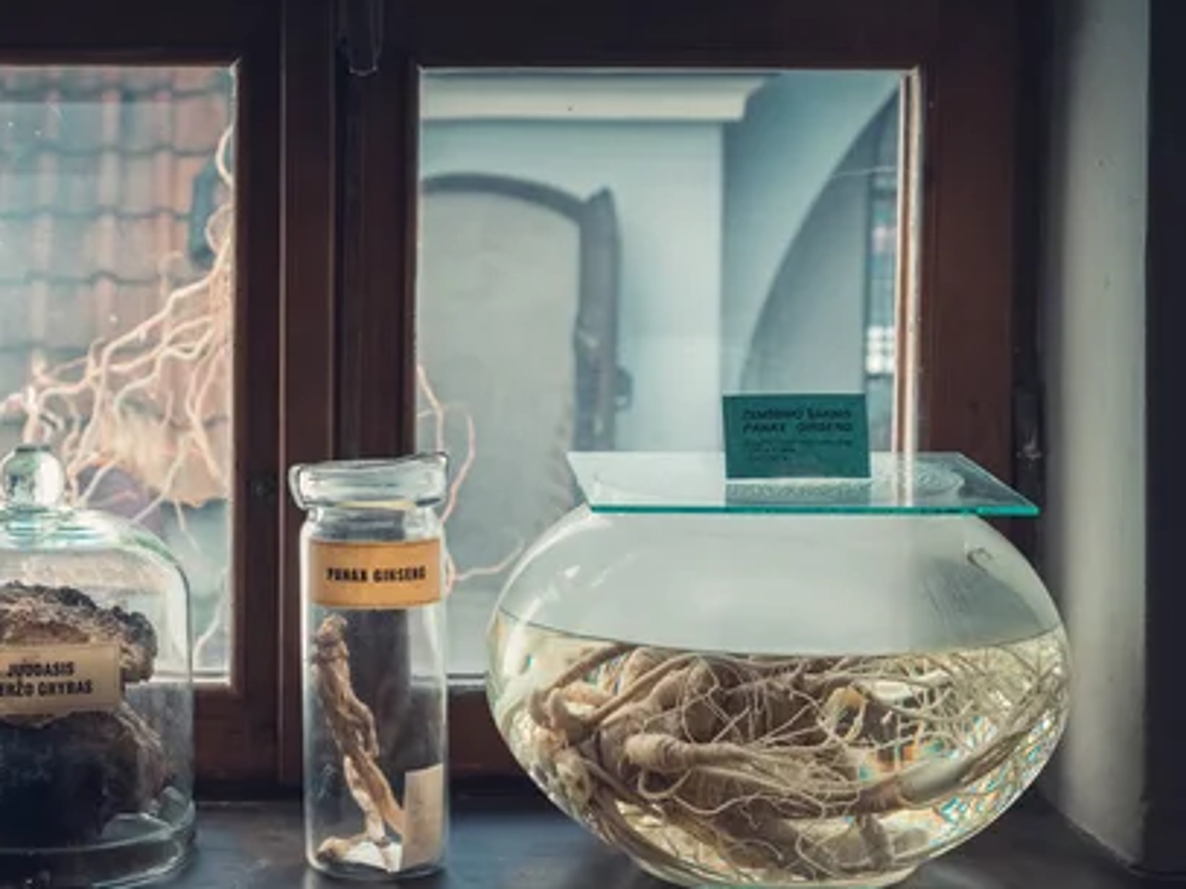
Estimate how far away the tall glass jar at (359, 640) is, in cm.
125.8
